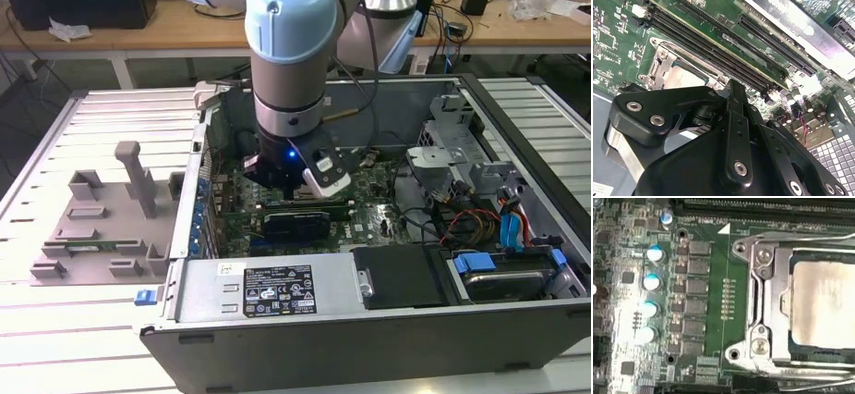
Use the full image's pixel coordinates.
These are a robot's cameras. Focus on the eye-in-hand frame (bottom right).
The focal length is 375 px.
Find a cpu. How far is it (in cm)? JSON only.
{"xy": [832, 304], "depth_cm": 19.2}
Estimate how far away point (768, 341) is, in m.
0.19
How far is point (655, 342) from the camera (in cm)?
19.4
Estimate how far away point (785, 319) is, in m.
0.19
